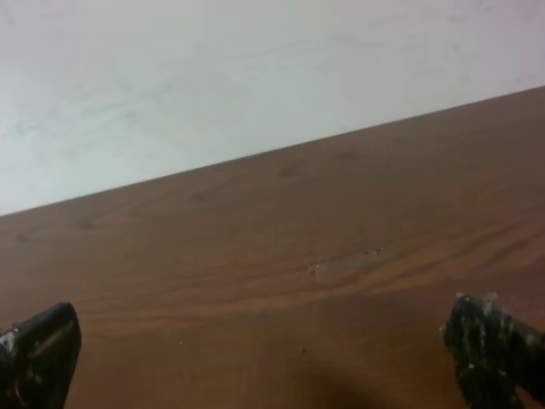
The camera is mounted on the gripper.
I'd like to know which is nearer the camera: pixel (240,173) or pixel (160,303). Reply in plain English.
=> Pixel (160,303), by the look of it.
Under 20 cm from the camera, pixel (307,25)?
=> No.
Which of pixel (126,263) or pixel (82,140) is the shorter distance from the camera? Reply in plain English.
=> Pixel (126,263).
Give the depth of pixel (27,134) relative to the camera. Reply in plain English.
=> 59.9 cm, roughly.
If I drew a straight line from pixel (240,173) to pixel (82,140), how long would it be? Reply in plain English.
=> Approximately 28.5 cm.
